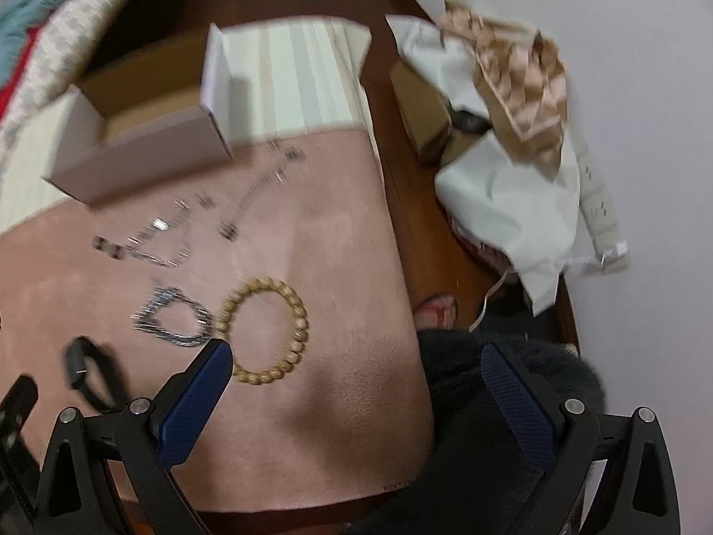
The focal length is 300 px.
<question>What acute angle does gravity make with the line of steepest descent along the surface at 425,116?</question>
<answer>18 degrees.</answer>
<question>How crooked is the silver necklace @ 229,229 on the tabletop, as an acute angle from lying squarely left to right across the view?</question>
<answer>55 degrees.</answer>
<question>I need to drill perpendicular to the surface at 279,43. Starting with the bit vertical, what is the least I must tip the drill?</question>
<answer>0 degrees.</answer>
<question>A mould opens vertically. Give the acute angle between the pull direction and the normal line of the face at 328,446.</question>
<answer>0 degrees.</answer>
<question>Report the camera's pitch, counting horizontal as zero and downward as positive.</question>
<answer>77 degrees.</answer>
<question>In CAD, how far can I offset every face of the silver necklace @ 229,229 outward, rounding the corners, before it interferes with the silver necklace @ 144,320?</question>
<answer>5.7 centimeters.</answer>
